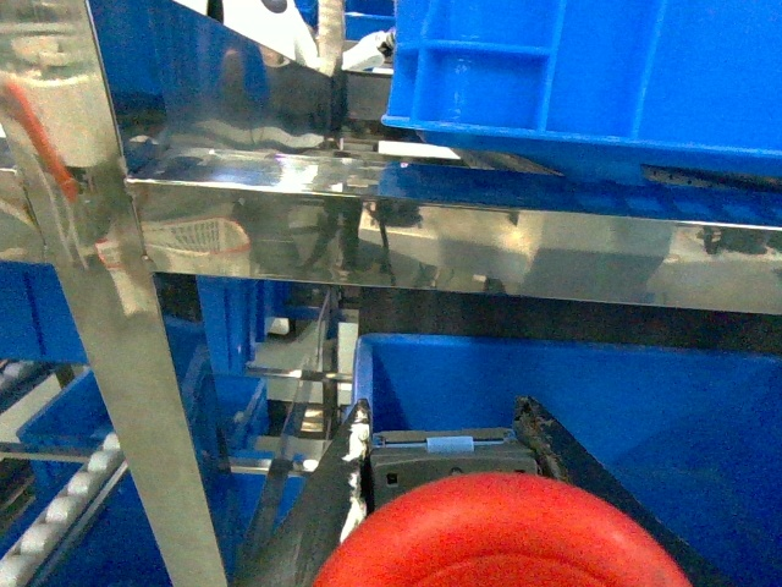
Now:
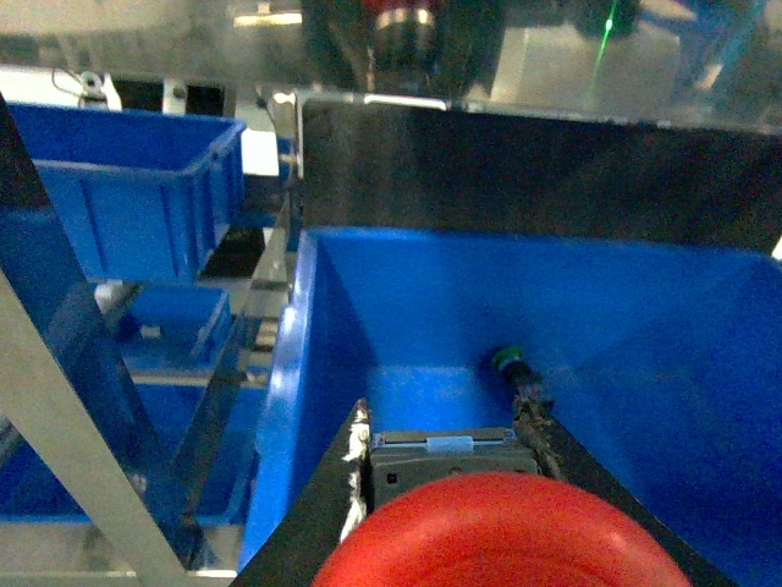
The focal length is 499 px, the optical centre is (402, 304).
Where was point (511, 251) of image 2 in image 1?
[543, 356]
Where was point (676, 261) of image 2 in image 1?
[697, 365]
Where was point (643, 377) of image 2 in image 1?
[673, 474]
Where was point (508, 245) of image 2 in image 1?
[541, 350]
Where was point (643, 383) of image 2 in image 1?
[674, 480]
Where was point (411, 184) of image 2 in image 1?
[453, 297]
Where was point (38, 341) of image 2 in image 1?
[184, 452]
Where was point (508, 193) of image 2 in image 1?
[540, 305]
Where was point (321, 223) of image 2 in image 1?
[375, 330]
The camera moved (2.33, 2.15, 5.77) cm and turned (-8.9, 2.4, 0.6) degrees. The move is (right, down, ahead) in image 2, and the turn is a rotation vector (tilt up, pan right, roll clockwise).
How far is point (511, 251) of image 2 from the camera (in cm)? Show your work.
In image 1: (543, 356)
Lens distortion: small
With the camera's turn undone = (543, 356) rotated by (8.9, -2.4, -0.6) degrees = (520, 277)
Shift in y = 277 - 251 = 26 px
Pixels from centre = 277 - 304 = -27 px
Depth = (focal length · move down - pixels from centre · move ahead) / shift = (499 · 2.15 - (-27) · 5.77) / 26 = (1072.85 - (-155.79)) / 26 = 1228.64 / 26 = 47.3 cm
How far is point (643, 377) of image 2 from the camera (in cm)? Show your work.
In image 1: (673, 474)
Lens distortion: small
With the camera's turn undone = (673, 474) rotated by (8.9, -2.4, -0.6) degrees = (638, 386)
Shift in y = 386 - 377 = 9 px, too small to triangulate
Estimated depth ≈ 57.9 cm
